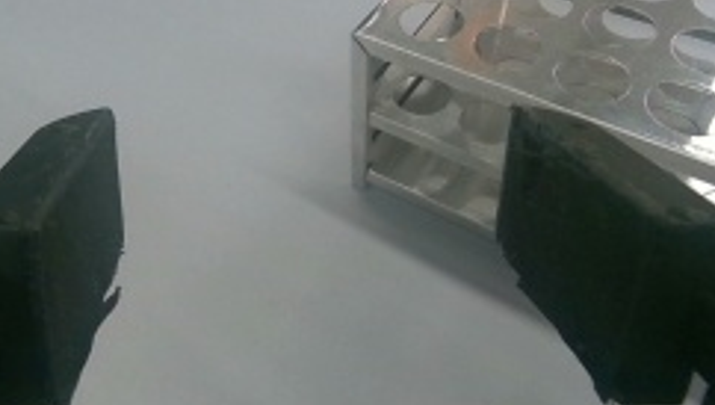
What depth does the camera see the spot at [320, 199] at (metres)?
0.242 m

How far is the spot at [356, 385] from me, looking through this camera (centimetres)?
20.0 cm

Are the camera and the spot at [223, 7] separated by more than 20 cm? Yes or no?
yes

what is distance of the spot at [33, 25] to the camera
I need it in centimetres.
30.3 cm

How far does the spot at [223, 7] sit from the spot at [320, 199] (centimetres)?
13.1 cm

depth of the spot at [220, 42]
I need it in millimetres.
296 mm

